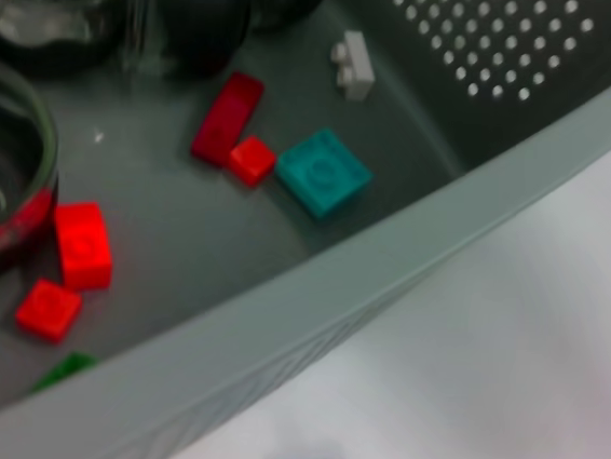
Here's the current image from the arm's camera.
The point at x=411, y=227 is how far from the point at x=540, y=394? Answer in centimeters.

~20.9 centimeters

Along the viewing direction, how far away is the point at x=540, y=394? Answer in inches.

Depth: 11.1 inches.

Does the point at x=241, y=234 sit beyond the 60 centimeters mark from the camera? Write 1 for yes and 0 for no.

0

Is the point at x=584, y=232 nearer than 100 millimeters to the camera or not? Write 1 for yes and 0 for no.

0

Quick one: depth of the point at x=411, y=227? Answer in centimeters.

Roughly 10.5 centimeters from the viewpoint.

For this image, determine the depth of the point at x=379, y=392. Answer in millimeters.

About 260 millimeters.

